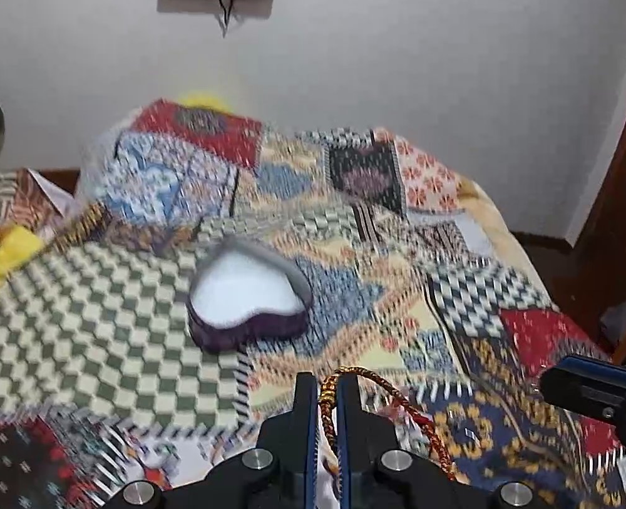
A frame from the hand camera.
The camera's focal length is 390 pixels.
- the surface at (454, 507) or the purple heart-shaped box @ (250, 300) nearer to camera
- The surface at (454, 507).
- Is it the case that the surface at (605, 158) is closer to the camera than the surface at (291, 365)? True or false?
- False.
- From the camera, how far is the surface at (190, 213) (cm)? A rough figure will do. Spell it out.
- Fifty-two centimetres.
- Checking: how far is the surface at (569, 419) from my camera right now (cm)? A rough figure will do. Spell it out.
- Twenty-three centimetres.
- Quick one: depth of the surface at (544, 310) (cm)? A rough figure will do. Spell it out.
- Thirty-nine centimetres.
